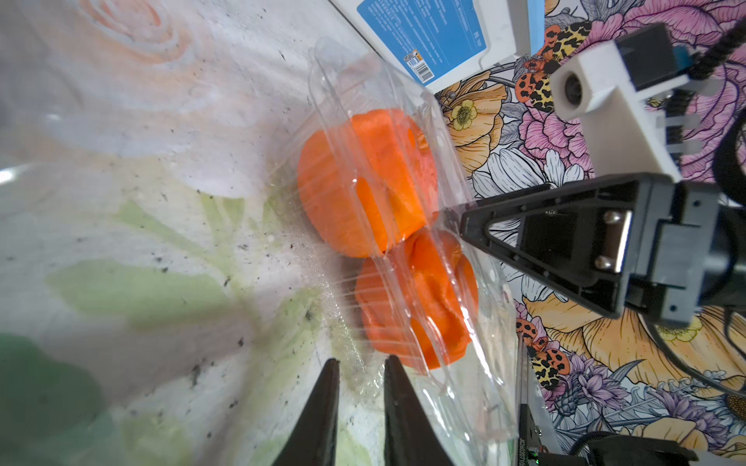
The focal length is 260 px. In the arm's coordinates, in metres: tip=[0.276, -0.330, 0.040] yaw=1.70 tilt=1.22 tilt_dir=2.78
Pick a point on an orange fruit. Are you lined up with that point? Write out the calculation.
Orange fruit: at (405, 186)
Going straight down, the gripper lands at: (299, 374)
Gap right in the image ≈ 0.000 m
Gap up in the image ≈ 0.069 m
Image right, in the arm's axes = (cos(yaw), sin(yaw)) = (cos(1.70), sin(1.70)) = (-0.129, 0.992)
Image up, in the arm's axes = (-sin(yaw), cos(yaw)) = (-0.992, -0.129)
Move = gap right × image right + gap up × image up = 0.000 × (-0.129, 0.992) + 0.069 × (-0.992, -0.129) = (-0.068, -0.009) m
New position = tip + move = (0.276, -0.330) + (-0.068, -0.009) = (0.208, -0.339) m
Distance to move = √((-0.068)² + (-0.009)²) = 0.069 m
Lined up (within 0.02 m)? 0.069 ≥ 0.02, so no
